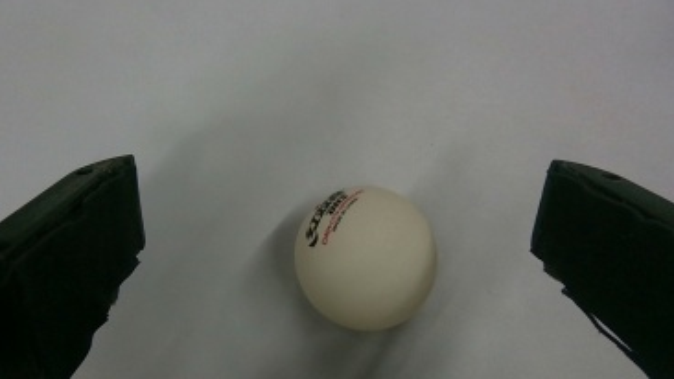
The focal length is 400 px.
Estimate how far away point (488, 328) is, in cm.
12.6
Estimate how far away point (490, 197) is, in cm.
14.1
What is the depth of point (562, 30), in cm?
16.6
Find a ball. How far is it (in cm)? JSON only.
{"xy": [365, 256], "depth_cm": 9.9}
